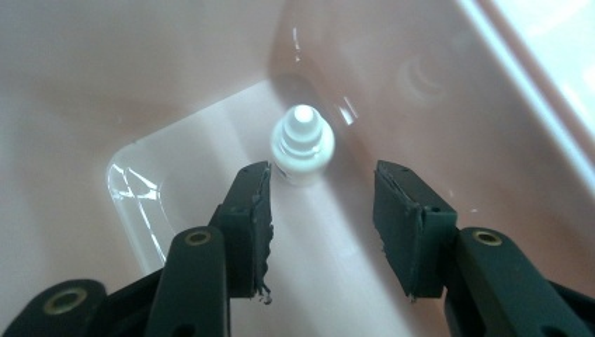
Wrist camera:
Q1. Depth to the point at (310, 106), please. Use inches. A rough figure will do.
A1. around 8 inches

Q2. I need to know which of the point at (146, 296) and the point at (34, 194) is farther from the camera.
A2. the point at (34, 194)

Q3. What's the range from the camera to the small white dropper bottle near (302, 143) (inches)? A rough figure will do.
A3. around 5 inches

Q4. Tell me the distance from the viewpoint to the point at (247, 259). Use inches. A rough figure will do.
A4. around 3 inches

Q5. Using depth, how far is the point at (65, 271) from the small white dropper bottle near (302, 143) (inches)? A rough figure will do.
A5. around 4 inches

